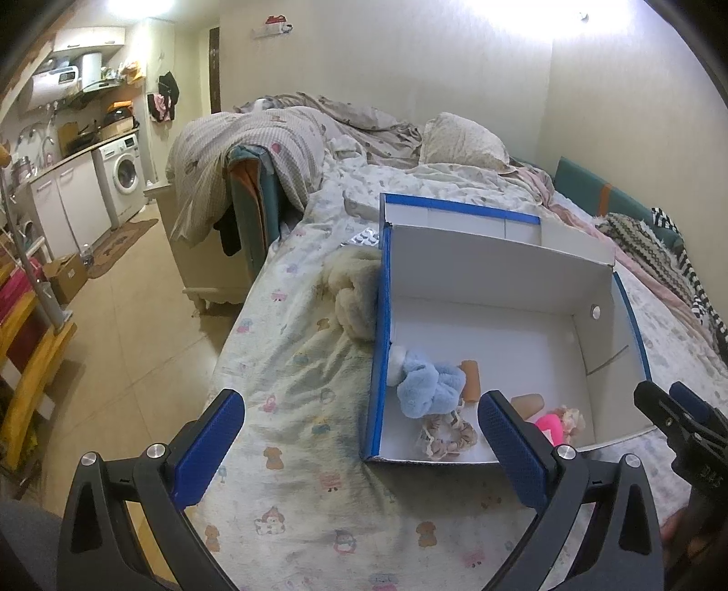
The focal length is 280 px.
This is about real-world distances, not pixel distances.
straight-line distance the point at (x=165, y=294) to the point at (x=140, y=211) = 174.1 centimeters
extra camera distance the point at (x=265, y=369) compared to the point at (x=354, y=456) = 6.9 centimeters
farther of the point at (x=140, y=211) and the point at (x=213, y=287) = The point at (x=140, y=211)
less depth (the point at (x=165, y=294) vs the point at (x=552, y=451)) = The point at (x=552, y=451)
